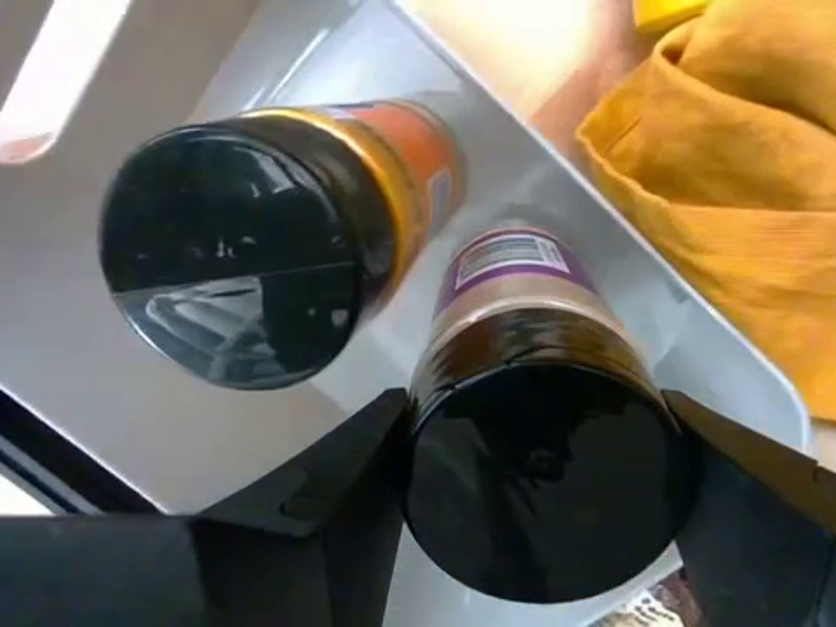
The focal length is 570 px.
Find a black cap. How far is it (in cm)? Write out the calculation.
Position in the image: (229, 246)
Opposite edges: (115, 180), (348, 335)
Apparent span = sqrt((348 - 115)**2 + (335 - 180)**2) = 280 px
True span ~ 4.4 cm
Distance = focal length * true span / apparent span = 570 * 4.4 / 280 = 9.0 cm
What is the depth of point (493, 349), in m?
0.087
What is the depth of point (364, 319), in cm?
9.9
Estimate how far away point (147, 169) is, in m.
0.088
